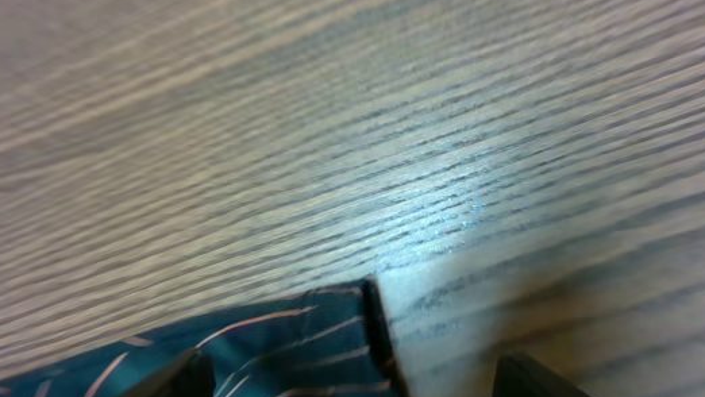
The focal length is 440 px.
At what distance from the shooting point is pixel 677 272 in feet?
0.36

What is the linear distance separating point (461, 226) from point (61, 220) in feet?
0.48

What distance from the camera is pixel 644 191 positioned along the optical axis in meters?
0.12

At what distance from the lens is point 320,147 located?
14.2 centimetres

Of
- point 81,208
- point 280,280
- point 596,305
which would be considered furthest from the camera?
point 81,208

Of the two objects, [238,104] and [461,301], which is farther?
[238,104]

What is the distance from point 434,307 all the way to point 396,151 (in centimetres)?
4.8

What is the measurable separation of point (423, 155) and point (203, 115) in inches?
3.13

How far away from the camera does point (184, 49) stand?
0.534 feet

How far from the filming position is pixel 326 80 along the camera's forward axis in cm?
14.6

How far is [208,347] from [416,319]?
0.07 metres

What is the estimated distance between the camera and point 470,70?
0.438ft

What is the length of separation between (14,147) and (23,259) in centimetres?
4.7

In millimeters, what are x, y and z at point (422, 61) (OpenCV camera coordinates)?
(22, -43, 138)

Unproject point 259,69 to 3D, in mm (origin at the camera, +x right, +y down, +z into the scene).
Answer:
(-32, -45, 153)

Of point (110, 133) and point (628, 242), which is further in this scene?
point (110, 133)

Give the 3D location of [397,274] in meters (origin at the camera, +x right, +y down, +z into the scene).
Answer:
(0.013, 0.023, 0.129)

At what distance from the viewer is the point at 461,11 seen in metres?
0.14

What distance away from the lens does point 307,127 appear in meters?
0.14

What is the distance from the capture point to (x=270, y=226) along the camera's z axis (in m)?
0.14

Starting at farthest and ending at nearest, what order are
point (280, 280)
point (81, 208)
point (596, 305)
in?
point (81, 208), point (280, 280), point (596, 305)

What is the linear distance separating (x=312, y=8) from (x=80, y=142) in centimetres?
10.3

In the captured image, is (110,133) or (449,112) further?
(110,133)
